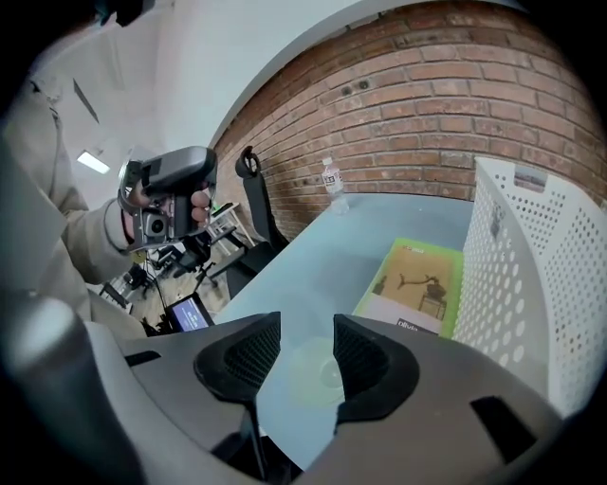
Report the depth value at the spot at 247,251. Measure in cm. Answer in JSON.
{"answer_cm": 70.4}
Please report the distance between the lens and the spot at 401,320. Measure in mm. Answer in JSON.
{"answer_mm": 185}
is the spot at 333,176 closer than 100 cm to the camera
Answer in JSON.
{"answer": true}
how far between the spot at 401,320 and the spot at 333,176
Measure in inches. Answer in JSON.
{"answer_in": 17.7}
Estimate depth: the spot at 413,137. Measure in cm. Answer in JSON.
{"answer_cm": 35.5}
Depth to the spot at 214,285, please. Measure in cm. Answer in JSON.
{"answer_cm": 178.4}
